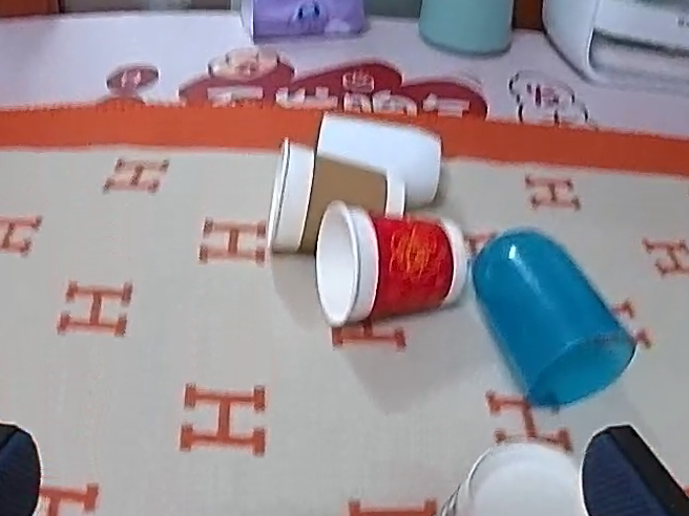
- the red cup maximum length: 10 centimeters.
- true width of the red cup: 6 centimeters.
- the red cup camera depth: 37 centimeters.
